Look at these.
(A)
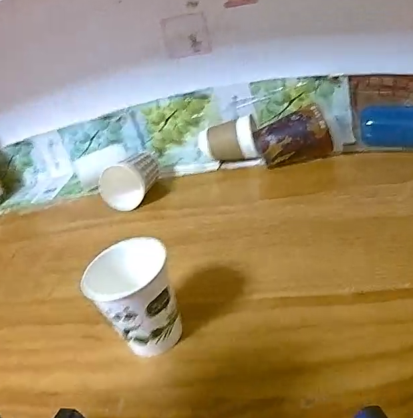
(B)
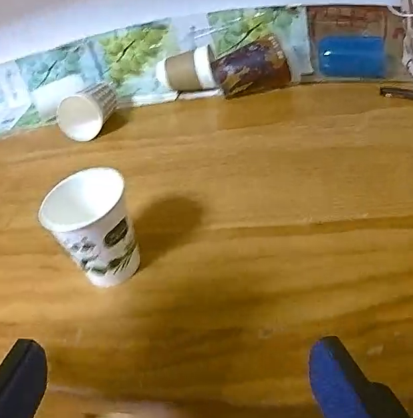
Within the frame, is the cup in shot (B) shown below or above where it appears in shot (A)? above
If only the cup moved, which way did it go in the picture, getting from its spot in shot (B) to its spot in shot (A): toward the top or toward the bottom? toward the bottom
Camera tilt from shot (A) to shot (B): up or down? down
